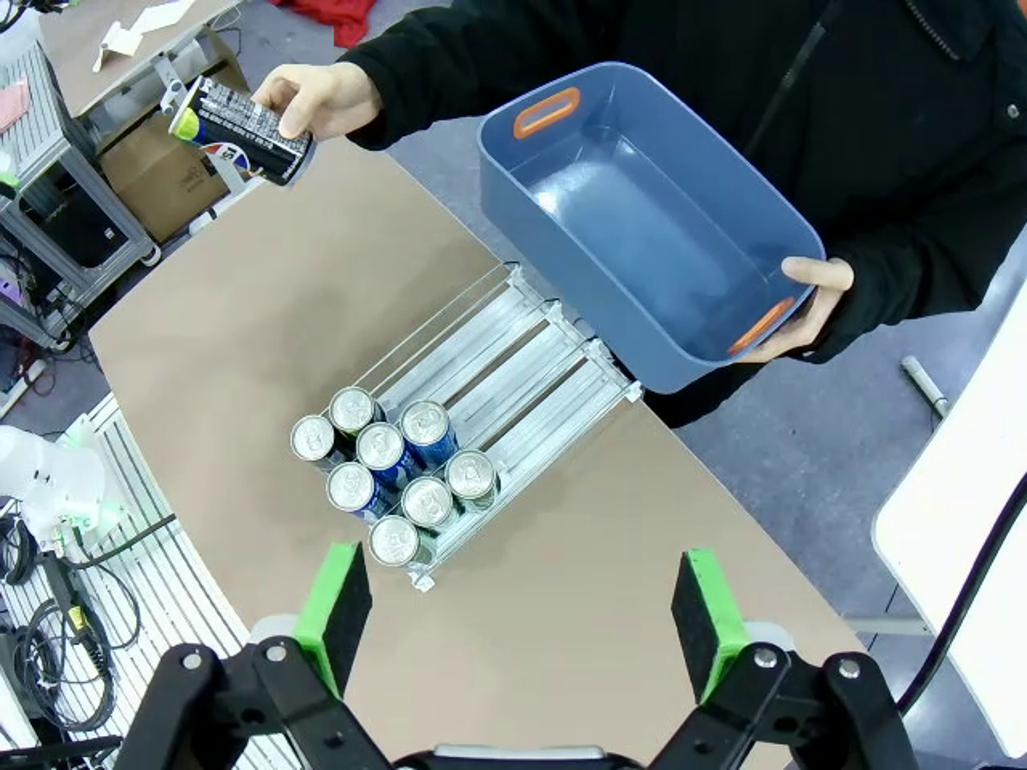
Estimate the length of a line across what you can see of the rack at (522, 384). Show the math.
True span ≈ 25.9 cm
Opposite edges: (399, 345), (527, 485)
Span in the image = sqrt((527 - 399)^2 + (485 - 345)^2) = 190 px
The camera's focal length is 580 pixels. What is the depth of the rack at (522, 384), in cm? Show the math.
Distance = focal length * true span / span in the image = 580 * 25.9 / 190 = 79.1 cm
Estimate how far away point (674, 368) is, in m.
0.454
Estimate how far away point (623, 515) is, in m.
0.709
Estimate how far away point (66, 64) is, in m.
1.149
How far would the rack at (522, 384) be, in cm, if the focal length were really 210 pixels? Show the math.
Distance = focal length * true span / span in the image = 210 * 25.9 / 190 = 28.6 cm
